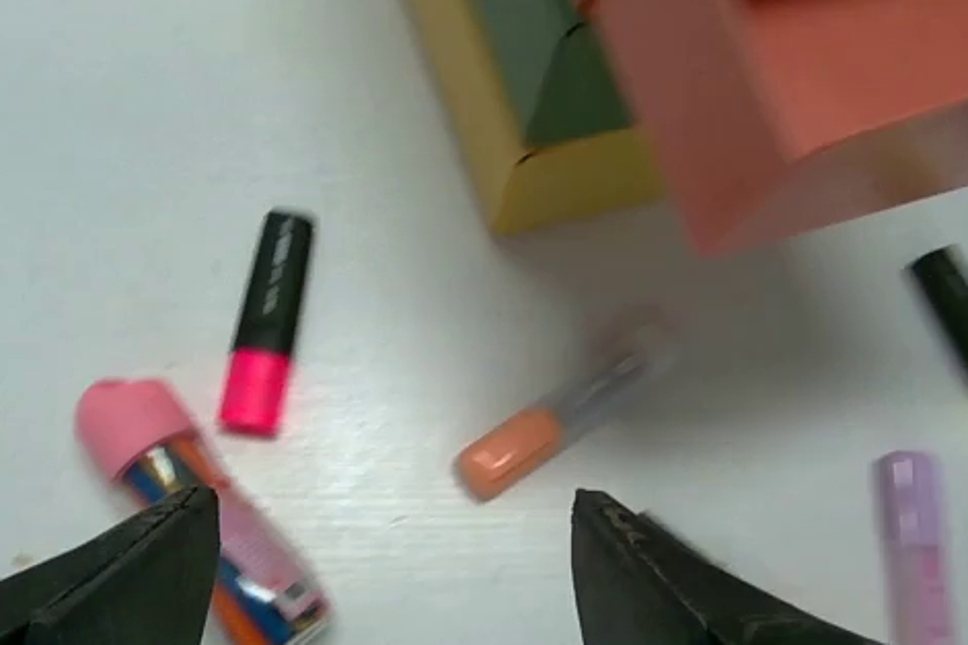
Q: Tell me the width of the pink cap @ (122, 418) in the real world.
A: about 3.9 centimetres
Q: Quick check: how far is the pink marker @ (909, 475) from the pink cap @ (122, 418)?
A: about 34.8 centimetres
Q: Which is closer to where the photo was taken from, the pink cap @ (122, 418) or the pink marker @ (909, 475)?
A: the pink cap
